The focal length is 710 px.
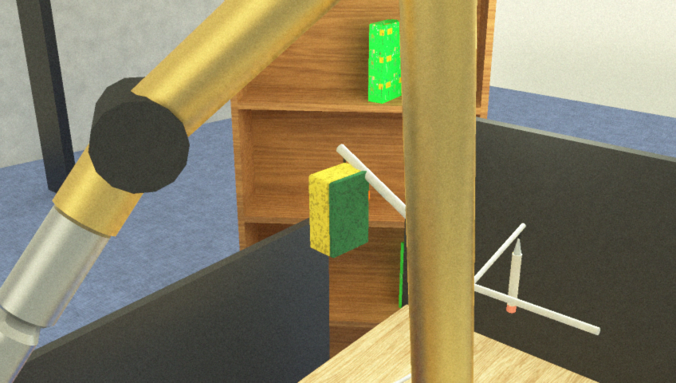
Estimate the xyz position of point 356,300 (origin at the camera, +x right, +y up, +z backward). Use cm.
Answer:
(5.2, -30.1, -196.1)

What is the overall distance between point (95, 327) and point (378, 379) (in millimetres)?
457

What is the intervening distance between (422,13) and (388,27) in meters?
1.193

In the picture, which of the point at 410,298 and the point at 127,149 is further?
the point at 410,298

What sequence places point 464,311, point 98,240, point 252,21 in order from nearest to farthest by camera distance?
point 252,21 < point 98,240 < point 464,311

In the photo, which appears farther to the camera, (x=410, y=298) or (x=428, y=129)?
(x=410, y=298)

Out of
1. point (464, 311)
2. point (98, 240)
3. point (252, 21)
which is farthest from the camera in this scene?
point (464, 311)

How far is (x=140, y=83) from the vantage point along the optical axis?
47.5 centimetres

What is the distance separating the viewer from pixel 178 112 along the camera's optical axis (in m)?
0.465

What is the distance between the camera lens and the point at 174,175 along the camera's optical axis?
0.479 meters

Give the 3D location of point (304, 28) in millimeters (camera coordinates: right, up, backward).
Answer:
(-21, 104, -452)

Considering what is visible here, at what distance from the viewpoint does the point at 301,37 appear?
174.3cm

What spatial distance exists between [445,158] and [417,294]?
111 millimetres

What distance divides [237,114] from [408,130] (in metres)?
1.238

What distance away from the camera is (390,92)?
166.6 cm

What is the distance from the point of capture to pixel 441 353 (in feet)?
1.743

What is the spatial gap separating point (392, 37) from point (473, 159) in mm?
1182

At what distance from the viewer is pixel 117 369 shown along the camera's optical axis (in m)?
1.140

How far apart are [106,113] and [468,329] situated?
0.983ft

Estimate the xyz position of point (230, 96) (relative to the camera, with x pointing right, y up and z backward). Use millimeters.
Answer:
(-72, 64, -474)

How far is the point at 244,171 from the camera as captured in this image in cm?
176.1

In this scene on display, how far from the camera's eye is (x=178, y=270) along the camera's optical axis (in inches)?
108.65

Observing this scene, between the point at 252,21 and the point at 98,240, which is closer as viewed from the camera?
the point at 252,21
